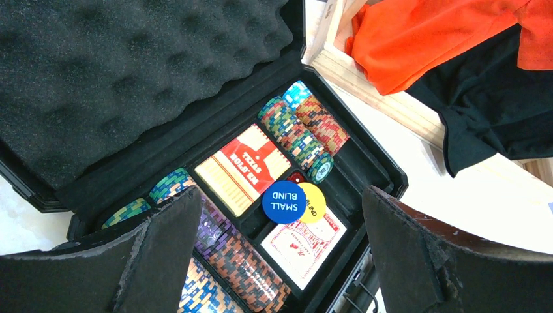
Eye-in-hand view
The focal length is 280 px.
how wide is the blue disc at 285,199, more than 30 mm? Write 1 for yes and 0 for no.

1

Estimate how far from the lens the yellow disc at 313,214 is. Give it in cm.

31.8 cm

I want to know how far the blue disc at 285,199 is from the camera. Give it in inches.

12.1 in

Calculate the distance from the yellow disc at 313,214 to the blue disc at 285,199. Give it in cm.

3.9 cm

